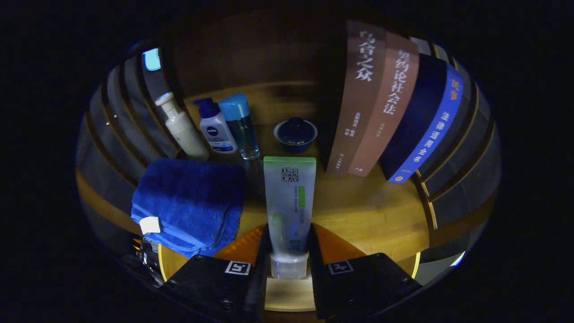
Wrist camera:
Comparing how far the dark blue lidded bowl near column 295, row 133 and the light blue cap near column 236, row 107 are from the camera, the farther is the dark blue lidded bowl.
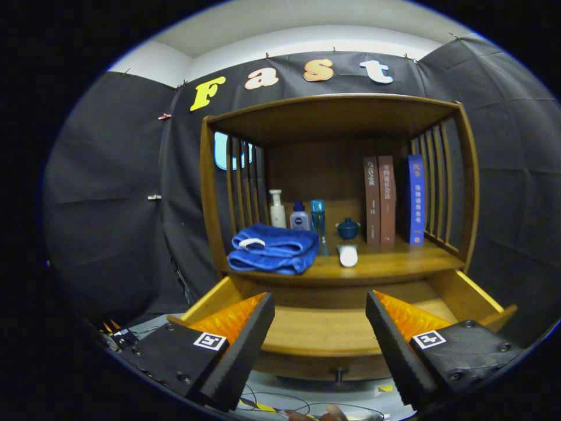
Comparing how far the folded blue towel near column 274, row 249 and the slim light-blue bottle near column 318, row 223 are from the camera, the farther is the slim light-blue bottle.
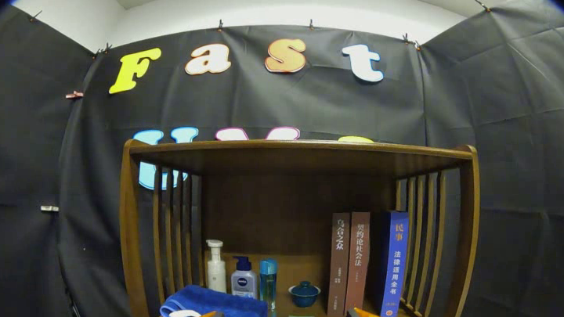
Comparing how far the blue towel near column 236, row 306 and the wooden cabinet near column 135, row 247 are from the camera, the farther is the blue towel.
